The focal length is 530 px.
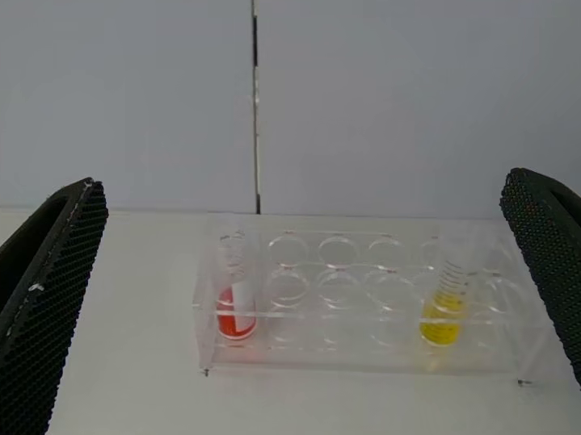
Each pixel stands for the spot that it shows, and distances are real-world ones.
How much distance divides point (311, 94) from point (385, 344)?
0.206 m

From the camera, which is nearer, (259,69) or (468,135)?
(259,69)

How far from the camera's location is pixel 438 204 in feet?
1.684

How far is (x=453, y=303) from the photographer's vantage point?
1.201 ft

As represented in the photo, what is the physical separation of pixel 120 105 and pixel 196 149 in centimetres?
7.6

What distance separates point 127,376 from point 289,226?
0.203 m

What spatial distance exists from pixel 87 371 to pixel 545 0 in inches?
16.89

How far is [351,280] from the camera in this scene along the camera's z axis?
0.439 m

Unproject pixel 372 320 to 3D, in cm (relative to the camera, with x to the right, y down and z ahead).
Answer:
(6.0, 7.6, 39.4)

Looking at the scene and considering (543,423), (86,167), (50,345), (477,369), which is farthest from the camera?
(86,167)

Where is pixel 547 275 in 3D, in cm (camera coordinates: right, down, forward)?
(5.1, 1.2, 10.8)

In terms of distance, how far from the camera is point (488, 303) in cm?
37.7

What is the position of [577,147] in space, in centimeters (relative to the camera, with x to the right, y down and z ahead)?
(24.9, -6.1, 46.9)

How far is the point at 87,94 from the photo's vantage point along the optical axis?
435 mm

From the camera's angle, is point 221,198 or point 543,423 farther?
point 221,198

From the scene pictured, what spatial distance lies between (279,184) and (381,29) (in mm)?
168

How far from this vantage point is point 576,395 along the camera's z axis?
0.385m

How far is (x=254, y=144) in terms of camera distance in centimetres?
46.8

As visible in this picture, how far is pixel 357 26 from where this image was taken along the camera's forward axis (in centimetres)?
39.5

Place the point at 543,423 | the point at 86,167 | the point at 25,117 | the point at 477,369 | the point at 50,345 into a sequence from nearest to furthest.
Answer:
the point at 50,345 → the point at 543,423 → the point at 477,369 → the point at 25,117 → the point at 86,167

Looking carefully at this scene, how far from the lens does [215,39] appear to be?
40.1 centimetres

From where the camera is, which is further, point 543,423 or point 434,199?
point 434,199

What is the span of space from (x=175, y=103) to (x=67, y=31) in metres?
0.100
